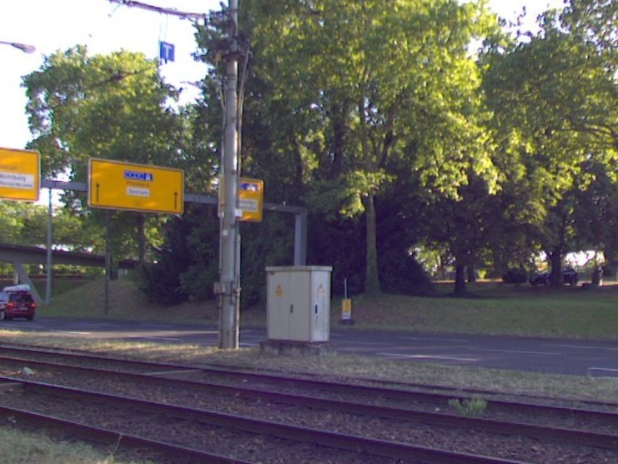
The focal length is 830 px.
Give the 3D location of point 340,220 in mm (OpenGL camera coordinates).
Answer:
(1839, 576, -46329)

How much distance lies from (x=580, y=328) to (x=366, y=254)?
1645cm

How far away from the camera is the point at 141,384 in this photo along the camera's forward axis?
46.8 ft

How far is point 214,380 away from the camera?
14878mm

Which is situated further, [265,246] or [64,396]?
[265,246]

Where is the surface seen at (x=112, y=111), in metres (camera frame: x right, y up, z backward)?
(-13.26, 7.96, -59.21)

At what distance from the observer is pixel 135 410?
10820 mm

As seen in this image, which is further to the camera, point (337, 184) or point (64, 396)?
point (337, 184)

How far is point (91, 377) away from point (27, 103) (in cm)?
6012

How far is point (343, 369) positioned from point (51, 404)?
16.4 ft

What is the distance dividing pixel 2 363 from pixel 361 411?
415 inches

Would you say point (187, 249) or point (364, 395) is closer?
point (364, 395)

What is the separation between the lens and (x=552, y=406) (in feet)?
35.4

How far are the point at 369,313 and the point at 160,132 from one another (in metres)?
19.8

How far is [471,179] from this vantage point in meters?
45.4

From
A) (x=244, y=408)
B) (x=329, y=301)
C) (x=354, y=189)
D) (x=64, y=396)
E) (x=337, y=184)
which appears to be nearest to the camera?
(x=244, y=408)

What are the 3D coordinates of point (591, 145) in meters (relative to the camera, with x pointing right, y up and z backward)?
(11.78, 3.51, -33.86)

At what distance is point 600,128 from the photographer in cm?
3221

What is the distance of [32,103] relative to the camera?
72.6 metres

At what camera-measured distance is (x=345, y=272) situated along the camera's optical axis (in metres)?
46.0

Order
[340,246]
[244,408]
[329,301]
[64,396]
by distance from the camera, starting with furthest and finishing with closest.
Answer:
[340,246] > [329,301] > [64,396] > [244,408]

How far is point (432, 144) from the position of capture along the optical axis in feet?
124

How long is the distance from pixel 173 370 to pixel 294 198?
107 ft
